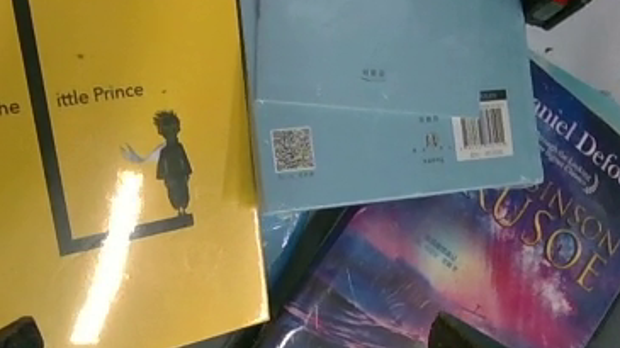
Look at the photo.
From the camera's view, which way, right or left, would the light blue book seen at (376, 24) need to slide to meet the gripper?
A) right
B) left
B

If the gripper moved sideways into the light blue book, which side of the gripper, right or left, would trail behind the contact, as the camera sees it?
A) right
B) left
B

